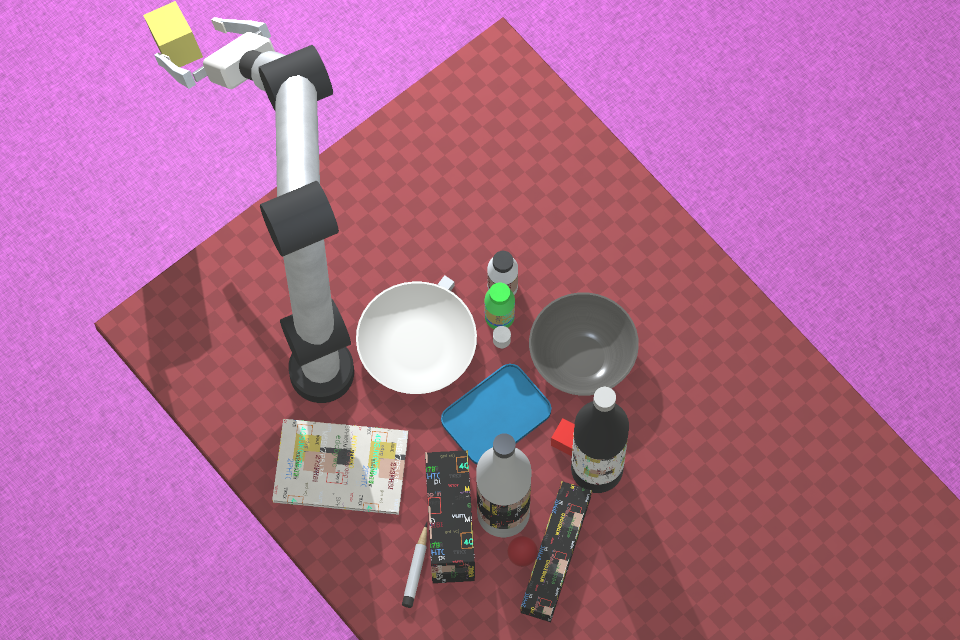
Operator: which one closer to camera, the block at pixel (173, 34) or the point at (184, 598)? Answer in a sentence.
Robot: The block at pixel (173, 34) and the point at (184, 598) differ in depth, and the closer of them is the block at pixel (173, 34).
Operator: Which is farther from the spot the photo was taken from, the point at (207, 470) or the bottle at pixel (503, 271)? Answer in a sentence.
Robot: Comparing the point at (207, 470) with the bottle at pixel (503, 271), the object at greater depth is the point at (207, 470).
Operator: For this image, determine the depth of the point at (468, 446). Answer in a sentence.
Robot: Seen from the camera, the point at (468, 446) lies at a depth of 13.5 ft.
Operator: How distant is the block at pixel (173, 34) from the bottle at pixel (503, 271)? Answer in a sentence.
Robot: The 3D distance between the bottle at pixel (503, 271) and the block at pixel (173, 34) comes to 1.9 ft.
